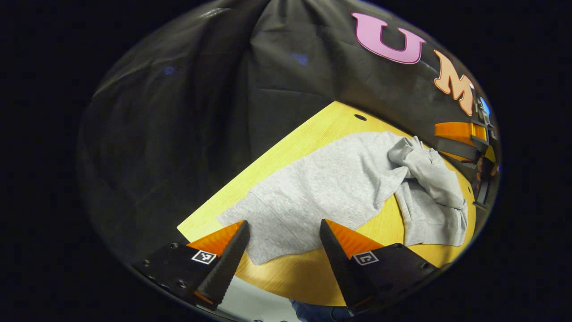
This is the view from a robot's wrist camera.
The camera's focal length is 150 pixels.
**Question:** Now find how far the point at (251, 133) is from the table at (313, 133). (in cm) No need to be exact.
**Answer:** 42 centimetres

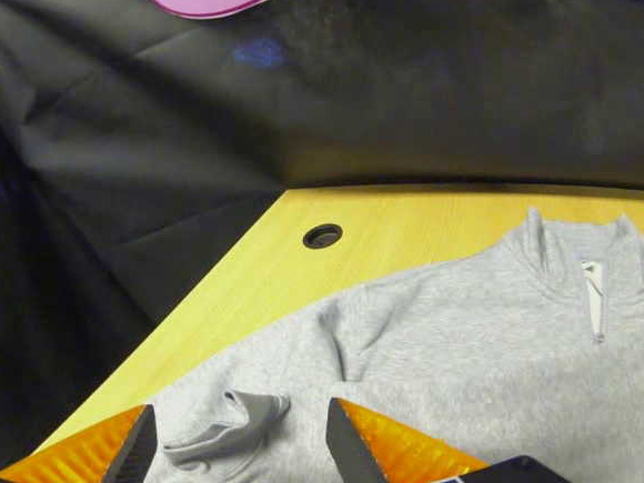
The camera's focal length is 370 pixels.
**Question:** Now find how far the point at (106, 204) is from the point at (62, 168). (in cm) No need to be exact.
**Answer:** 11 centimetres

